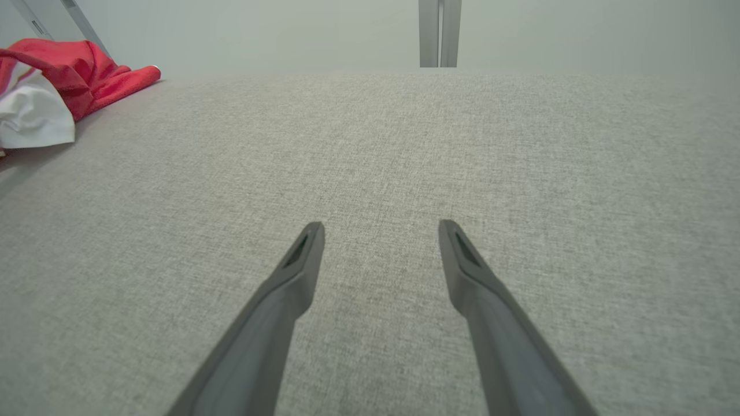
Check which of point [643, 303] and point [66, 227] is farther from the camera.

point [66, 227]

How far does point [417, 369] lie from the point of view of this shot in centimetres? Round it. Leave out the unit.

10

Of the two, point [306, 215] and point [631, 390], which is closest to the camera?

point [631, 390]

Tell me how far into the scene point [467, 215] sits, measured from the camera. Give it in centimetres. Round it. Leave out the unit.

14

Between point [643, 303] and point [467, 215], what's the distance in centimetres? Round it. Leave out the unit.

7

What depth does the camera see point [169, 345] at in centimetres? Round it. Leave out the unit.

12

